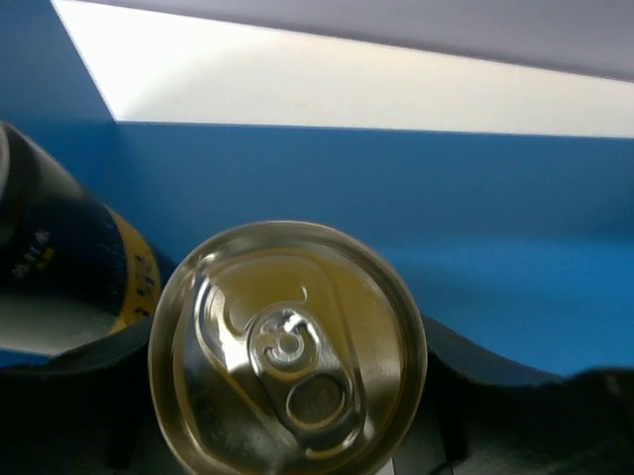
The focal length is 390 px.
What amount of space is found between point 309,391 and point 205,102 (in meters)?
0.286

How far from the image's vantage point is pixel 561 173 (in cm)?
29.7

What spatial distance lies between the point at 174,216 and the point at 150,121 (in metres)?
0.093

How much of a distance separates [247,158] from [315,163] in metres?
0.050

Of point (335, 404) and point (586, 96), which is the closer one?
point (335, 404)

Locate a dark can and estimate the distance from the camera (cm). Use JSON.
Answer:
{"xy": [288, 346], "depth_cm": 7.7}

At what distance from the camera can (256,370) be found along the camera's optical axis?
0.076 meters

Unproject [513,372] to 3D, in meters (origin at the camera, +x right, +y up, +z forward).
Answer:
(0.032, -0.022, 0.063)

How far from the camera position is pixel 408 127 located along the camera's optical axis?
0.311 m

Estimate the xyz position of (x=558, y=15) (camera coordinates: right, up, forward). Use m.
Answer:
(0.201, 0.187, 0.318)

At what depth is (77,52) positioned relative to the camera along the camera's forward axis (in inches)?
9.08

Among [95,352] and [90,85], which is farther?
[90,85]

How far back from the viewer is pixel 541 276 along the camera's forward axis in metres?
0.256

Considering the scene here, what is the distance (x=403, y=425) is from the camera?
0.255 feet

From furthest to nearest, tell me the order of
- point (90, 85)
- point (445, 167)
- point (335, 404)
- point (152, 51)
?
point (152, 51), point (445, 167), point (90, 85), point (335, 404)

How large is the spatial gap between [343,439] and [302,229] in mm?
45

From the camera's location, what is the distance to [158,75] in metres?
0.318

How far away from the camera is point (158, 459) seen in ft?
0.284
